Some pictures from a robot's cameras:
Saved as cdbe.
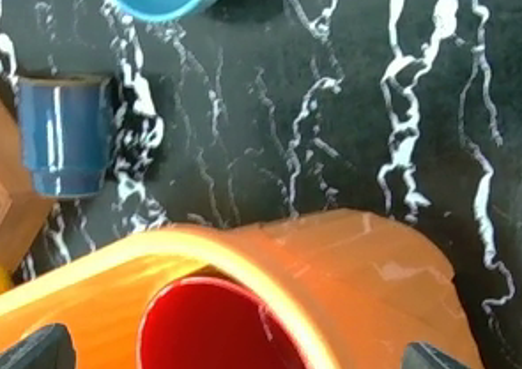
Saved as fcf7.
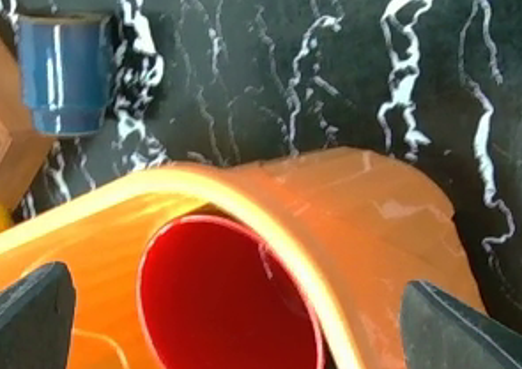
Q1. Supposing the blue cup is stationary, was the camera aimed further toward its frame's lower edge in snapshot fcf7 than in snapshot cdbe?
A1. yes

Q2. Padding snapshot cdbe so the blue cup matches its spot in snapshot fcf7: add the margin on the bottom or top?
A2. bottom

